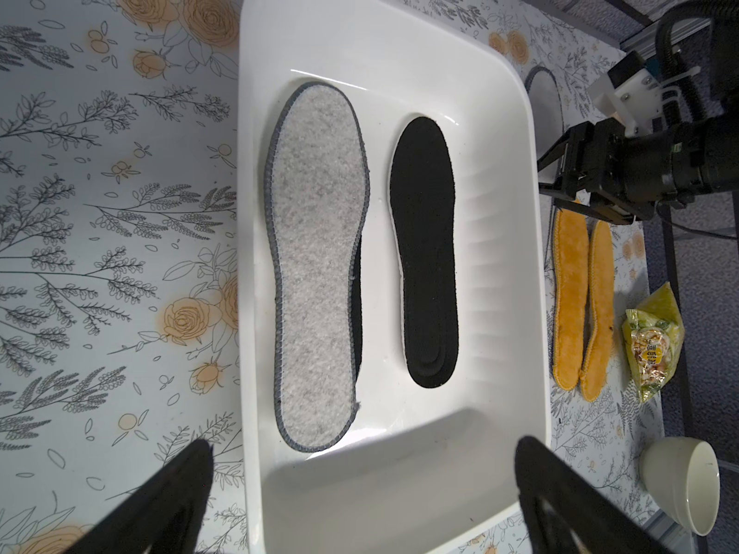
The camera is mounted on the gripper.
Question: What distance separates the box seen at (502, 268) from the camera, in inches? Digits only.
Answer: 12.0

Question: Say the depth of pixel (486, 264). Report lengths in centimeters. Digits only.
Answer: 31.9

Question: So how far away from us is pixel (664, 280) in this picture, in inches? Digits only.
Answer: 22.1

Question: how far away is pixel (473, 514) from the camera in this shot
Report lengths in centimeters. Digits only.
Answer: 23.8

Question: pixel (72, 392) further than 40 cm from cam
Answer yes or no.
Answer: No.

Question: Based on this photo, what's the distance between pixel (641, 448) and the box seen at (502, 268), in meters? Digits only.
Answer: 0.427

